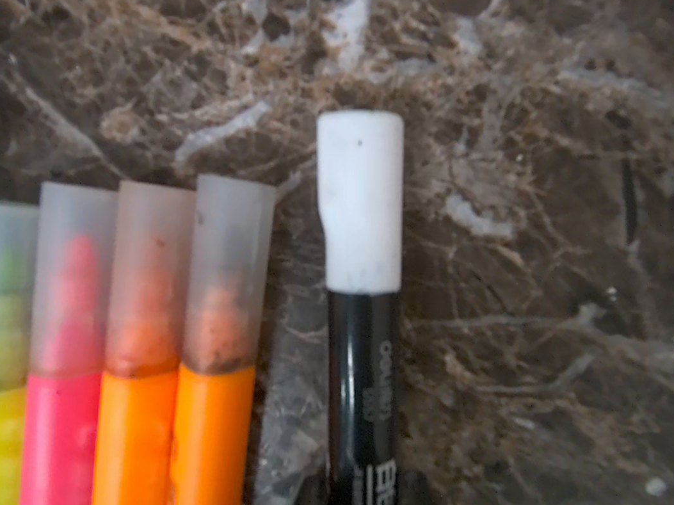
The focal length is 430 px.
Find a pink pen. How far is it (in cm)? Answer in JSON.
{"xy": [77, 210], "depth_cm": 8.5}
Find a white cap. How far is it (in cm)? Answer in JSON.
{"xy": [358, 135], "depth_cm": 7.8}
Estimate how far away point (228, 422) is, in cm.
8.6
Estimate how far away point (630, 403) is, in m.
0.094
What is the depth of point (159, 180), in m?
0.095
